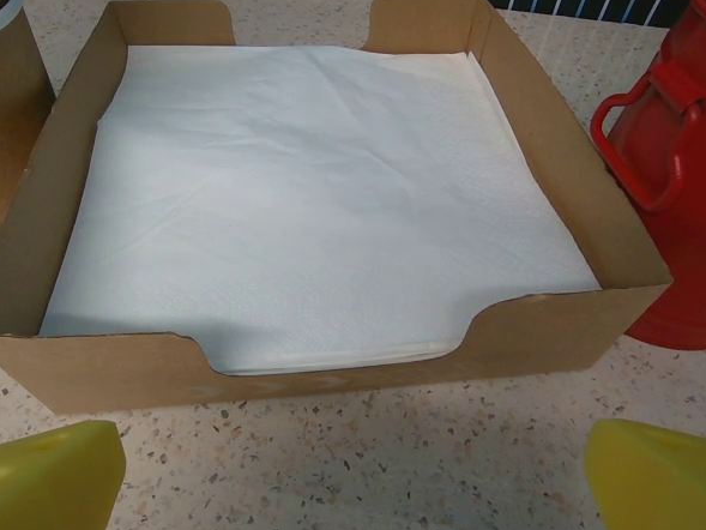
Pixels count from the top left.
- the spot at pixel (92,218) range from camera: 18.6 cm
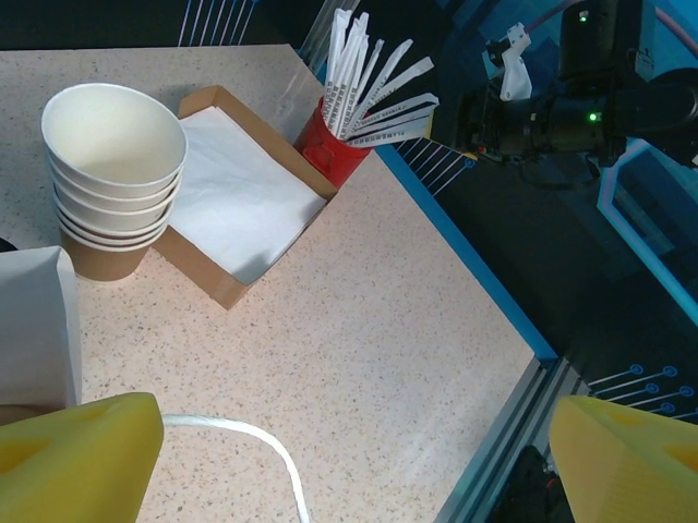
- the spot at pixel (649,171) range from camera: 56.5 cm
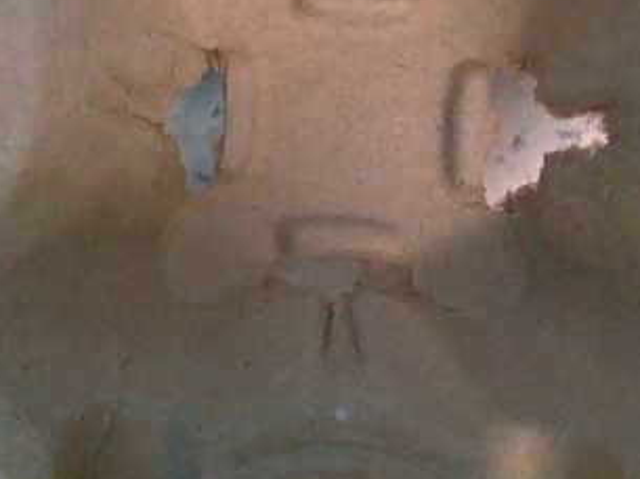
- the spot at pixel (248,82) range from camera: 12.8 cm
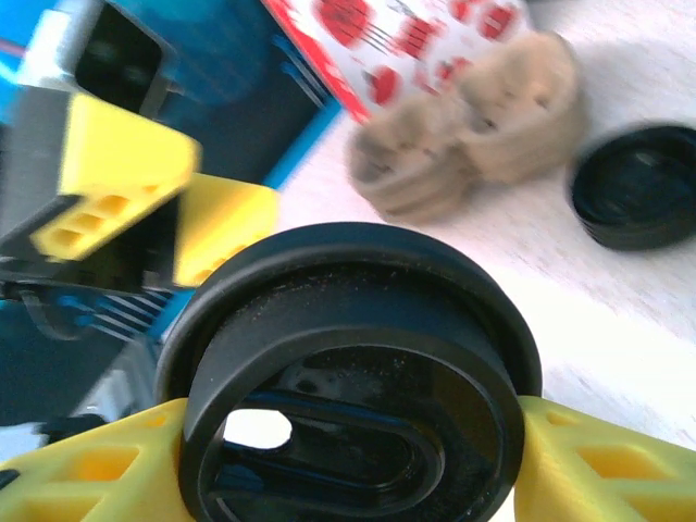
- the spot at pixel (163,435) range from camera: 7.4 cm
